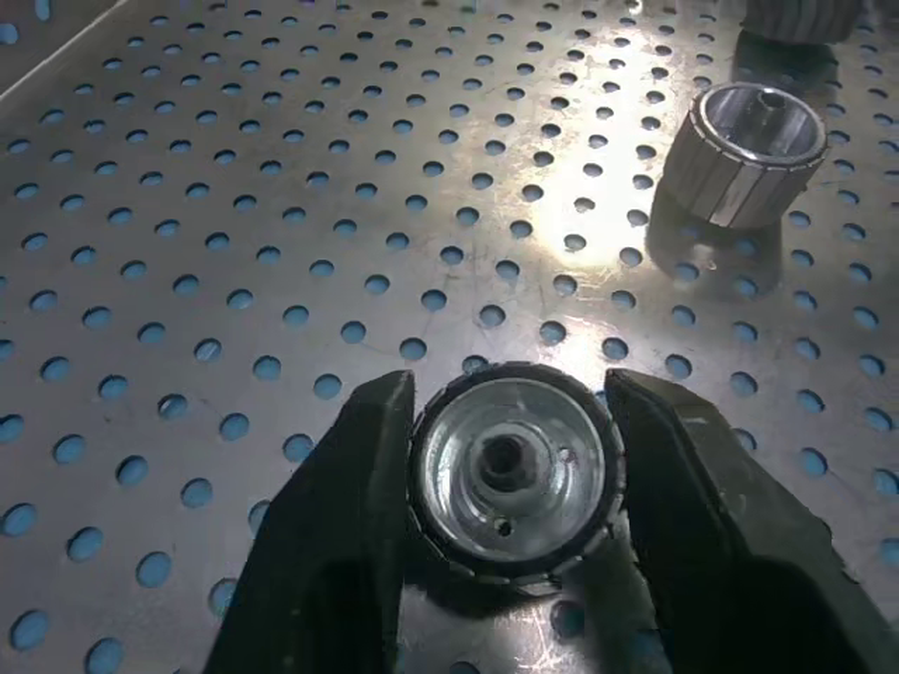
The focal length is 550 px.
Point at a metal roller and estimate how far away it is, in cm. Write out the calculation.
Position in the image: (738, 176)
Edge pixels: (713, 222), (777, 89)
Span in the image = √((777 − 713)² + (222 − 89)²) = 148 px
Actual span ≈ 3.9 cm
Depth = focal length × actual span ÷ span in the image = 550 × 3.9 ÷ 148 = 14.5 cm
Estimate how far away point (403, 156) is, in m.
0.170
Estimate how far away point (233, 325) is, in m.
0.135
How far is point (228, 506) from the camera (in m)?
0.111
